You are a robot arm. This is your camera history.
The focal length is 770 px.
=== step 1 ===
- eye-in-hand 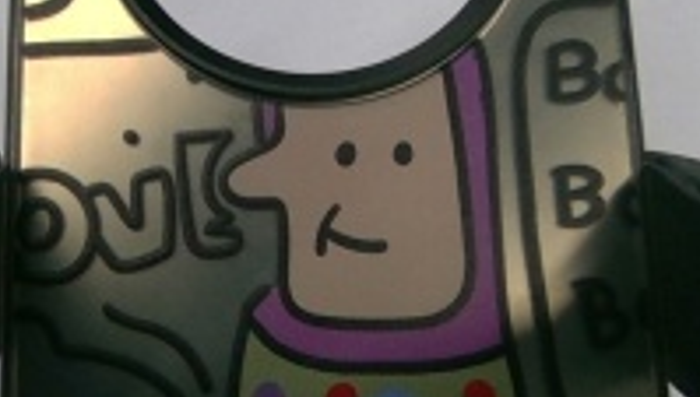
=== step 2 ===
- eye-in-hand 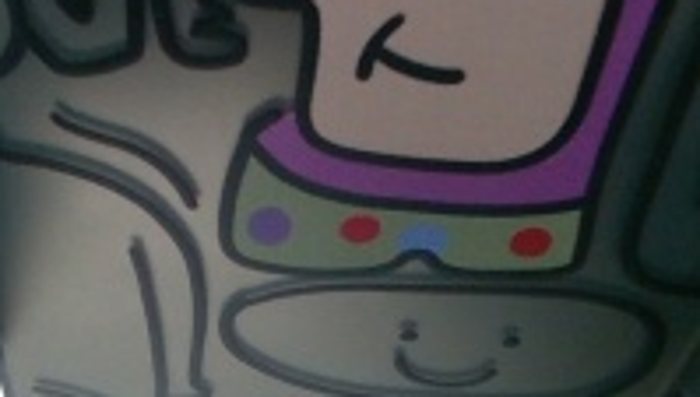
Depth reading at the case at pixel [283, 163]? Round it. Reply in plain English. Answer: Depth: 0.06 metres.
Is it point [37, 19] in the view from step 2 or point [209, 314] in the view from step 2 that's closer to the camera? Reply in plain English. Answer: The nearer one is point [37, 19] in the view from step 2.
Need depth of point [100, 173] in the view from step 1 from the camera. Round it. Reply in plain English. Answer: About 0.08 metres from the camera.
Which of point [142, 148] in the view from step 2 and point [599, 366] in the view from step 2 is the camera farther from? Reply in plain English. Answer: It would be point [599, 366] in the view from step 2.
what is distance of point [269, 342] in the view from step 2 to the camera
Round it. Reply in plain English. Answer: I'd estimate 0.08 metres.
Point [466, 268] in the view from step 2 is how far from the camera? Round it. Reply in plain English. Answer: Roughly 0.07 metres.
